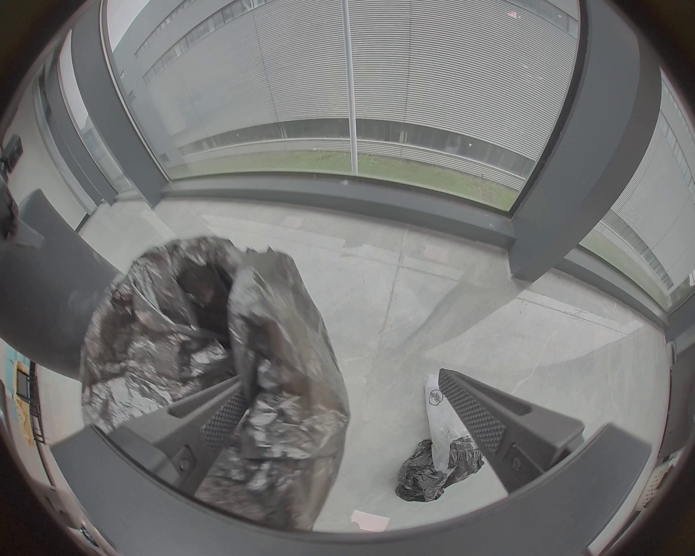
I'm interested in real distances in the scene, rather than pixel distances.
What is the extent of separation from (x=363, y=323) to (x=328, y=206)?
305 millimetres

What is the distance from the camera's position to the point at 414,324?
314 millimetres

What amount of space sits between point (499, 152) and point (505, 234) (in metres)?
0.180

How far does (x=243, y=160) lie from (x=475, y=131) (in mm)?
639

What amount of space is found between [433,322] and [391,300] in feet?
0.280

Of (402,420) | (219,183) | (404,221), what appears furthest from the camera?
(219,183)

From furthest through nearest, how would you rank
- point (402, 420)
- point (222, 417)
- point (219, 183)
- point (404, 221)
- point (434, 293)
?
point (219, 183), point (404, 221), point (434, 293), point (402, 420), point (222, 417)

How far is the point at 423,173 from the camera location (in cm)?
39.0

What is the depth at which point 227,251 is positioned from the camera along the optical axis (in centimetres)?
9.8

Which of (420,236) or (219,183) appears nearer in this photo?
(420,236)

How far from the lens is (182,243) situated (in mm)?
106

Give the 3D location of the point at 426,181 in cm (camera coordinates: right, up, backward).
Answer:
(19.3, 23.6, -40.3)

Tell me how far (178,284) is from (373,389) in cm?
28.5

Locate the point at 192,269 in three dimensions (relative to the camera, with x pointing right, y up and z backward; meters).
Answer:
(-0.105, 0.007, -0.107)

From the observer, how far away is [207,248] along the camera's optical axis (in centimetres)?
10.4

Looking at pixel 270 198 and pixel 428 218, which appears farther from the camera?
pixel 270 198

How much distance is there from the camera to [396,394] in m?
0.263

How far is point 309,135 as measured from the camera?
39.3cm

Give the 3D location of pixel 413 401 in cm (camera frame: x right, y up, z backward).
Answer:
(10.5, -19.0, -25.5)

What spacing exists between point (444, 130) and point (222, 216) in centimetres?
63.1

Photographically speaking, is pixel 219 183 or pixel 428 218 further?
pixel 219 183

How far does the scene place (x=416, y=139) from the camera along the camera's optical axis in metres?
0.332

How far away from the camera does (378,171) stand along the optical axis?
42.6cm
